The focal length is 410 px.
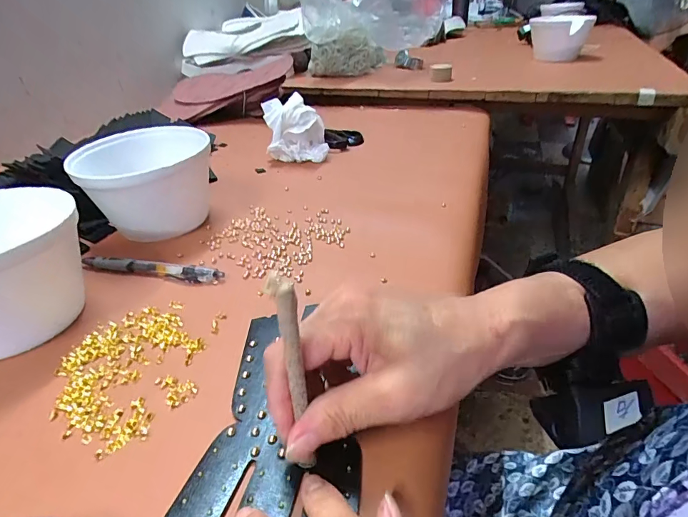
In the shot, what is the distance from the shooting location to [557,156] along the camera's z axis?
7.005 feet

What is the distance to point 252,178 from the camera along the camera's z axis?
0.528m

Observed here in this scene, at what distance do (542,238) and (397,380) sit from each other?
1963mm

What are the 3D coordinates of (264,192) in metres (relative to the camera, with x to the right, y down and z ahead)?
(-0.094, -0.078, 0.483)

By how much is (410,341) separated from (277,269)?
0.198 meters

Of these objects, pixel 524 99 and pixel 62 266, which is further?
pixel 524 99

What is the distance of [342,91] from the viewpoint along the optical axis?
74.4 cm

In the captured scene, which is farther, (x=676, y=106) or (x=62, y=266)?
(x=676, y=106)

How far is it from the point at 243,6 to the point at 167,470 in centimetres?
105.6

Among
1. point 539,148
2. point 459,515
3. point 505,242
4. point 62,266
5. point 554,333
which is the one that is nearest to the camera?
point 554,333

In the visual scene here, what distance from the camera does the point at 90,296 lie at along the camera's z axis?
33.9 centimetres

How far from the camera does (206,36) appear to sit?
2.713 feet

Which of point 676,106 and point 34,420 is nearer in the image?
point 34,420

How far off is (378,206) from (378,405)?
12.06 inches

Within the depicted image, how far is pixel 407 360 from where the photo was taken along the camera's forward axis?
0.179 m

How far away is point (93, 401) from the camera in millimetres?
244

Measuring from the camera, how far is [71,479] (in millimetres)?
206

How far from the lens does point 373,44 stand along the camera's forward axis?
800 mm

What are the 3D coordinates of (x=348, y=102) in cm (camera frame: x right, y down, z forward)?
(0.8, -28.5, 74.8)

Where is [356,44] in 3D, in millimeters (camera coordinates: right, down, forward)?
(23, -390, 746)

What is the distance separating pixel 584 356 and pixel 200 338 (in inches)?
9.49

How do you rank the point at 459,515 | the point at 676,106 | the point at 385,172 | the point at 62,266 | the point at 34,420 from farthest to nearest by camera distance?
the point at 676,106
the point at 385,172
the point at 459,515
the point at 62,266
the point at 34,420

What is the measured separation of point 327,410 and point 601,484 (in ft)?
0.535
